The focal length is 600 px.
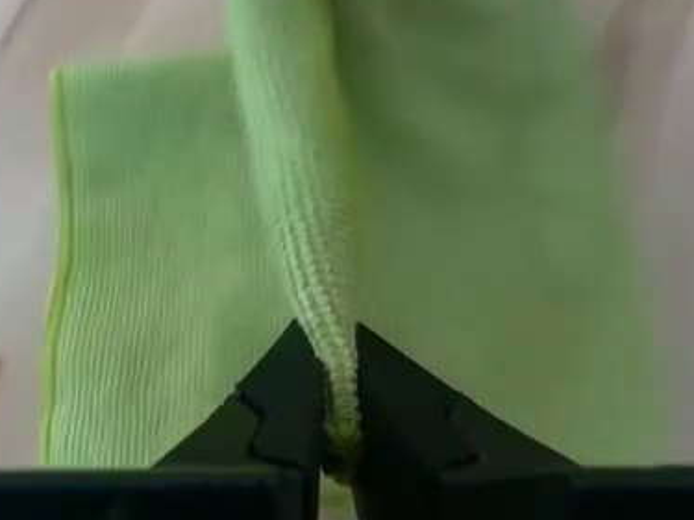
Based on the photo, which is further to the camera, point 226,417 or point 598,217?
point 598,217

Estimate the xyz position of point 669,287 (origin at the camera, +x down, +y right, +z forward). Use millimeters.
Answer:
(7, 86, 174)

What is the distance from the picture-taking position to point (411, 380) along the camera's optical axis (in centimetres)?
8.1

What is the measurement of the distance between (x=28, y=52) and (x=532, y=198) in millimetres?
185

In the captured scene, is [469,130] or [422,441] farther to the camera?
[469,130]

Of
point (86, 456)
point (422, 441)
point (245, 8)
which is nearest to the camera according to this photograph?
point (422, 441)

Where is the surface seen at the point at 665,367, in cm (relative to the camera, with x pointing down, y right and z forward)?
(2.8, 8.2, 16.8)

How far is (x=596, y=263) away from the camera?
175 millimetres

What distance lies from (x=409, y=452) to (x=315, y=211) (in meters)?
0.050

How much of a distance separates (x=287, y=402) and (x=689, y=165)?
0.158 meters

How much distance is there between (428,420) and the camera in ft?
0.229

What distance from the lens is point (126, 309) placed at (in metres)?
0.170

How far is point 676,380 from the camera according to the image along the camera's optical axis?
0.167 meters

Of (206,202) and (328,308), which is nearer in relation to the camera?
(328,308)

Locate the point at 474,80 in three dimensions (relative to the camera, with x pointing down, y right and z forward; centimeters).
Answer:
(-5.5, 3.9, 18.8)

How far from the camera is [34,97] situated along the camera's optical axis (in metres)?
0.204

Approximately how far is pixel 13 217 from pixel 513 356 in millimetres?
163

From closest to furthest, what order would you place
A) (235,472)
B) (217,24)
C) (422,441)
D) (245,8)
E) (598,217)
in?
(235,472)
(422,441)
(245,8)
(598,217)
(217,24)

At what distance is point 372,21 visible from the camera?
0.624 feet

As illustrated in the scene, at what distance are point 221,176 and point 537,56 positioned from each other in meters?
0.106

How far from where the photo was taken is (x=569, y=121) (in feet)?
0.614

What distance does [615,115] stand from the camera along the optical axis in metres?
0.189

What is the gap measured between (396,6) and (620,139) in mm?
79
